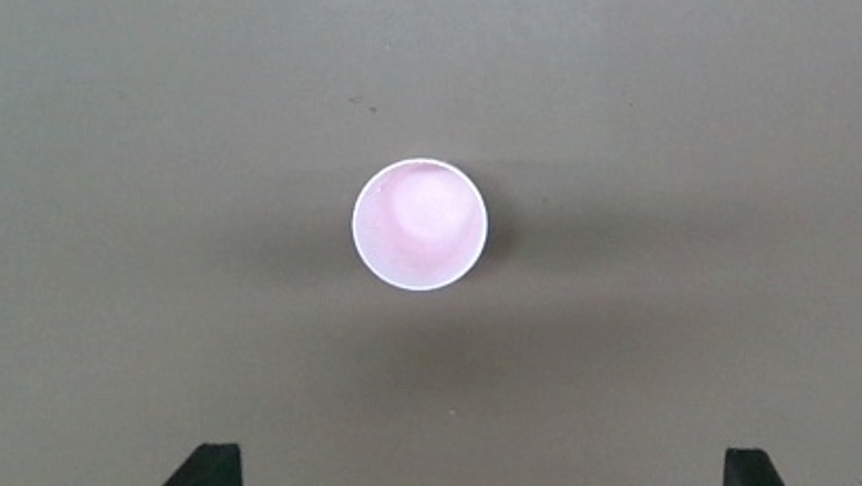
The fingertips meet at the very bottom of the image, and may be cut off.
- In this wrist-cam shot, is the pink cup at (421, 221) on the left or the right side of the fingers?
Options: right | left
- left
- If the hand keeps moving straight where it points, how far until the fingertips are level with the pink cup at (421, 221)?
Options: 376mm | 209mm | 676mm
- 376mm
